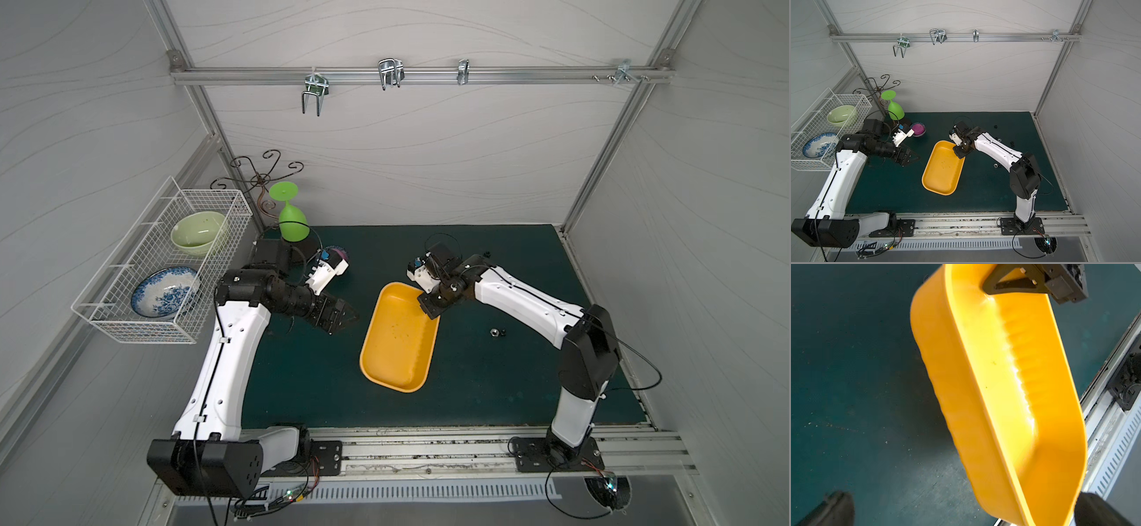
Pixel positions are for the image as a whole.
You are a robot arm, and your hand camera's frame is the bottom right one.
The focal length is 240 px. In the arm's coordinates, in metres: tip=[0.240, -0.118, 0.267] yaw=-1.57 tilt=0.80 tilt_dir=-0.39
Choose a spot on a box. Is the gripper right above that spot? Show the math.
Box: pixel (996, 388)
Where the gripper would land: (897, 458)
Error right in the image: about 0.097 m
Error up in the image: about 0.079 m
Image right, in the arm's axes = (cos(yaw), sin(yaw)) = (cos(-1.57), sin(-1.57)) = (0.001, -1.000)
Image up, in the arm's axes = (-sin(yaw), cos(yaw)) = (1.000, 0.001)
Move = error right * image right + error up * image up = 0.097 * (0.001, -1.000) + 0.079 * (1.000, 0.001) = (0.079, -0.097) m
Target = tip + move = (0.240, -0.118) + (0.079, -0.097) = (0.319, -0.215) m
Length of the move = sqrt(0.079^2 + (-0.097)^2) = 0.125 m
Lined up (within 0.02 m)? 0.125 >= 0.02, so no
